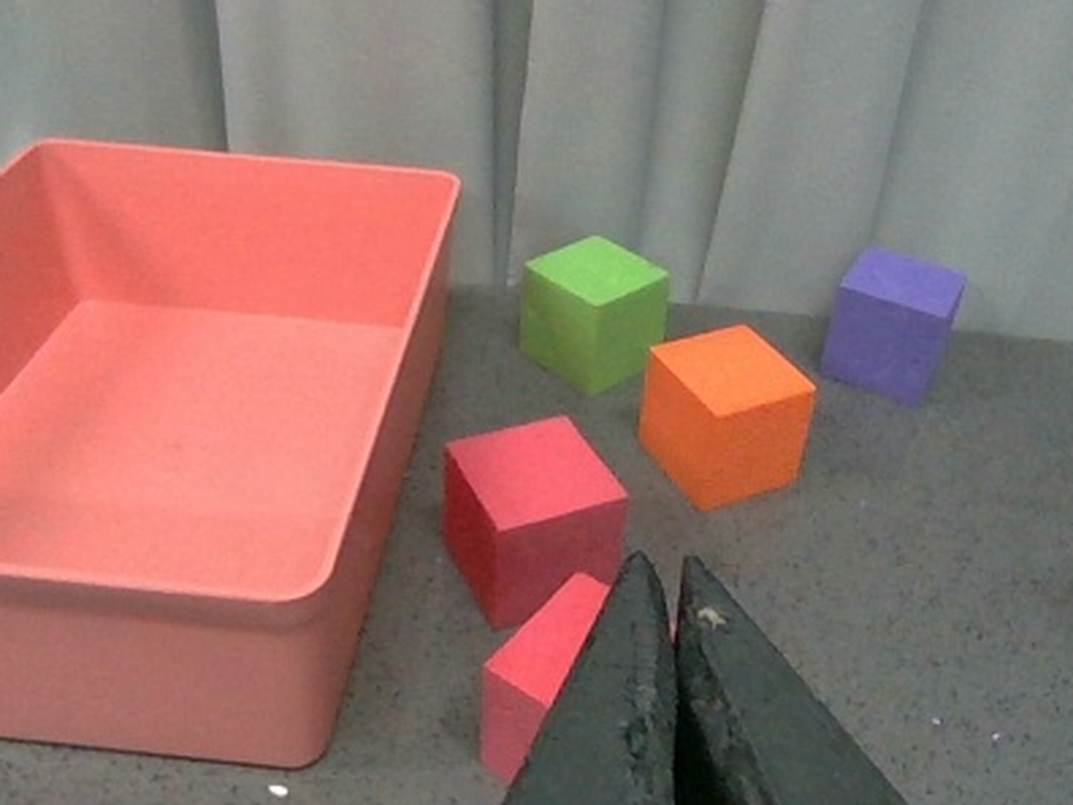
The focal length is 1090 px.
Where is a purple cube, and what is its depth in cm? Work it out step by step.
Position in the image: (895, 302)
Edges: (868, 388), (911, 259)
Size in the image = √((911 − 868)² + (388 − 259)²) = 136 px
True size ≈ 7.9 cm
Depth = focal length × true size ÷ size in the image = 1090 × 7.9 ÷ 136 = 63.3 cm
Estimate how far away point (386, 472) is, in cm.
45.1
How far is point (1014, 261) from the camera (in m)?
0.665
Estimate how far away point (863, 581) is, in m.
0.500
